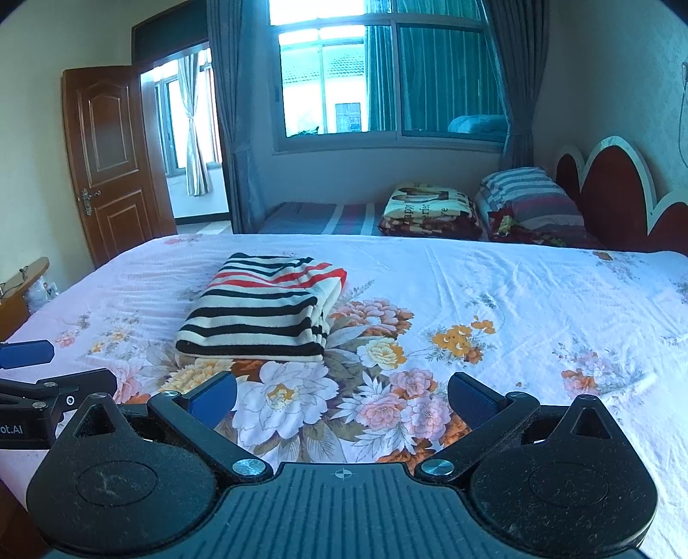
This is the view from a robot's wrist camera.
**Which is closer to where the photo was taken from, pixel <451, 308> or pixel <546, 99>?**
Pixel <451, 308>

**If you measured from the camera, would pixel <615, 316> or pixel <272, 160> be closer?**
Pixel <615, 316>

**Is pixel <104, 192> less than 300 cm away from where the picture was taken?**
Yes

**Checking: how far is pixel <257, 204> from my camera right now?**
About 208 cm

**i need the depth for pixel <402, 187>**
About 190 cm

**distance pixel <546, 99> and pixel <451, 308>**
About 207 cm

